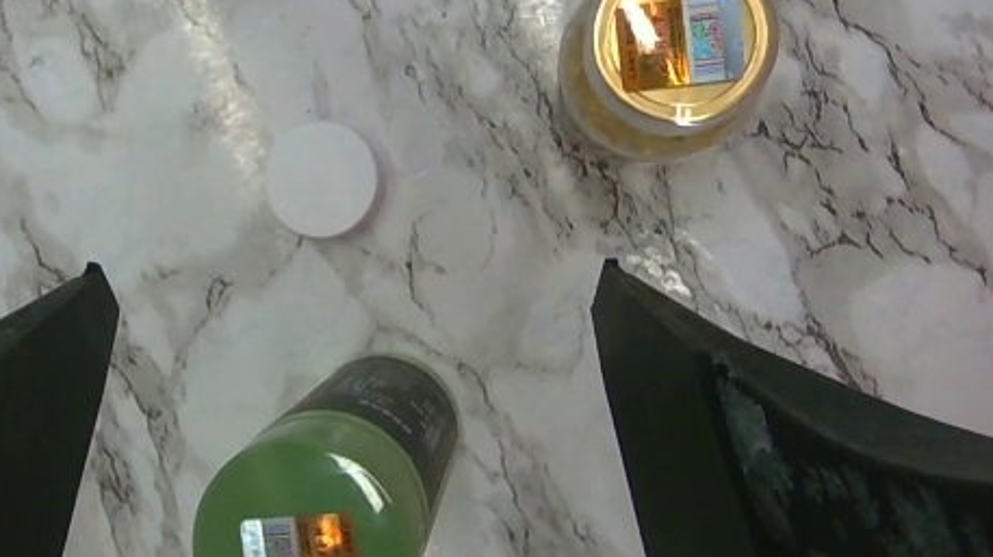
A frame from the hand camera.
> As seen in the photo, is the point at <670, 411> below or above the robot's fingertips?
below
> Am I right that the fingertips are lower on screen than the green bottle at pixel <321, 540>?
no
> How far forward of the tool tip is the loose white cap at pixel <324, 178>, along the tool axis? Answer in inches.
4.0 inches
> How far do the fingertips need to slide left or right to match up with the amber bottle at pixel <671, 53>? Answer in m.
0.067 meters right
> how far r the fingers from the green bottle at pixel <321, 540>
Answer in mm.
64 millimeters
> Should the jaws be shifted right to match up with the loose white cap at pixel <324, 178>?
no
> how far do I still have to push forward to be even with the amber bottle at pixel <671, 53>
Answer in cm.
5.5 centimeters
